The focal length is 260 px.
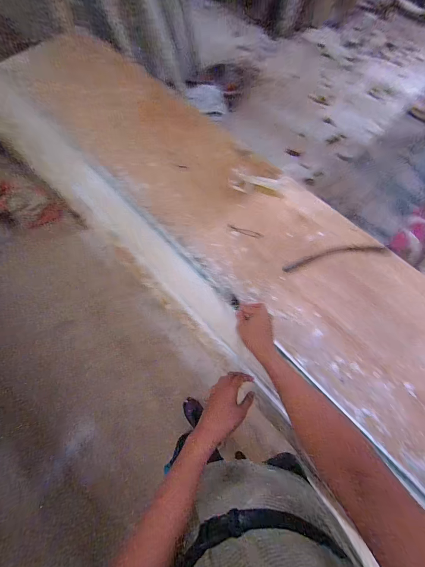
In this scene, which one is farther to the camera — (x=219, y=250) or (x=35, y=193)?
(x=35, y=193)

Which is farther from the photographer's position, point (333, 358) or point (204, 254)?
point (204, 254)

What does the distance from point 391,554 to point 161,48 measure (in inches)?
77.43

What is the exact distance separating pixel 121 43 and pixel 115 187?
951mm

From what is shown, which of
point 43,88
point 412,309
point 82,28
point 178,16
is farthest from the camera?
point 178,16

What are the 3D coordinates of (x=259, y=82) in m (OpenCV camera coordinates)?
(0.427, -1.835, 2.331)

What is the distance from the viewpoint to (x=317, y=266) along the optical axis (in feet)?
2.54

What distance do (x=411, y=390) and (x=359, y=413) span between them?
0.15m

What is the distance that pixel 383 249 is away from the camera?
796 millimetres

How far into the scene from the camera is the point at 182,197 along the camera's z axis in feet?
2.83

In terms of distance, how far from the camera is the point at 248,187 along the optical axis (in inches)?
34.09

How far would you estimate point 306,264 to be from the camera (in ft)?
2.54

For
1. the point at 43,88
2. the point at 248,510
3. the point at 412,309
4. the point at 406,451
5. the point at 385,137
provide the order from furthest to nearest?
the point at 385,137
the point at 43,88
the point at 412,309
the point at 406,451
the point at 248,510

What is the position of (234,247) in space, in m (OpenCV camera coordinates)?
(0.067, -0.111, 0.787)

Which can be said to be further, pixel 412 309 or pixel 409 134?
pixel 409 134

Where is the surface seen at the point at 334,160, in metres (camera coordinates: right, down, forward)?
(0.934, -0.945, 1.960)

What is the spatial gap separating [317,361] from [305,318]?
4.60 inches

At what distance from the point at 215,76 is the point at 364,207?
191.4 centimetres

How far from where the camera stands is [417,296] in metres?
0.72

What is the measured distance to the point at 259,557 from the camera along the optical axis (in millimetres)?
288

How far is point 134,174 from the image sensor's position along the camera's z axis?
2.844 ft

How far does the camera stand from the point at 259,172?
0.97 meters

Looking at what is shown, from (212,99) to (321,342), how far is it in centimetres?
176.6
